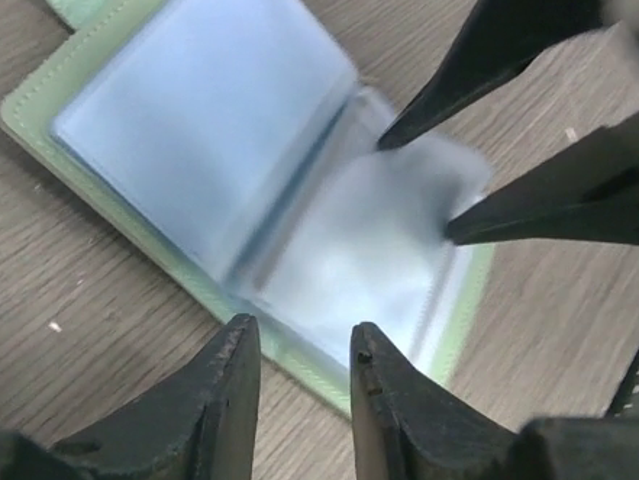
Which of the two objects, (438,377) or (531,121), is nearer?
(438,377)

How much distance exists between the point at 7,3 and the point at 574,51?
268mm

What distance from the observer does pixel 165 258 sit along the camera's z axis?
171 mm

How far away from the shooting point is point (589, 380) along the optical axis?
271mm

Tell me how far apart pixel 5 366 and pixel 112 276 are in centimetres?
3.5

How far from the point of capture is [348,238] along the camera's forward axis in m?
0.20

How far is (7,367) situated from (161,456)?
3.96 inches

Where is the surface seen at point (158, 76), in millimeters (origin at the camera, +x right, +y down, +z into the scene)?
(-45, -45, 175)

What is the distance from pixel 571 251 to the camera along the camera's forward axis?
28.5 centimetres

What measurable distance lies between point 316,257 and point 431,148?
6.2cm

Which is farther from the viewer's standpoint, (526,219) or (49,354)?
(526,219)

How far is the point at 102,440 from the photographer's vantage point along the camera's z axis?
0.08 metres

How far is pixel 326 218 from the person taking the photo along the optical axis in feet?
0.64

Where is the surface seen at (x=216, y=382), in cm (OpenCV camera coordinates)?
(-1.7, 2.3, 10.1)

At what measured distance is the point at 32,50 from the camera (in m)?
0.17

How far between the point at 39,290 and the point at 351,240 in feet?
0.30

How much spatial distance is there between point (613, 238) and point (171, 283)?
0.12 meters

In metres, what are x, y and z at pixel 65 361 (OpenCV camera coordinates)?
(-0.065, 0.031, 0.158)

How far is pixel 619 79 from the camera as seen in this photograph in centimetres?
34.5

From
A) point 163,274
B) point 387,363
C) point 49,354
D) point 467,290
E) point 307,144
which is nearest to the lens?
point 387,363

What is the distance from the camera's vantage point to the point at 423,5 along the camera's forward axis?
268 millimetres

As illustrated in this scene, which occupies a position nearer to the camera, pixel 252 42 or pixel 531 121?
pixel 252 42

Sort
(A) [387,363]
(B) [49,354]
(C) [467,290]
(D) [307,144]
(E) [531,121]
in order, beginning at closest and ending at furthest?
1. (A) [387,363]
2. (B) [49,354]
3. (D) [307,144]
4. (C) [467,290]
5. (E) [531,121]
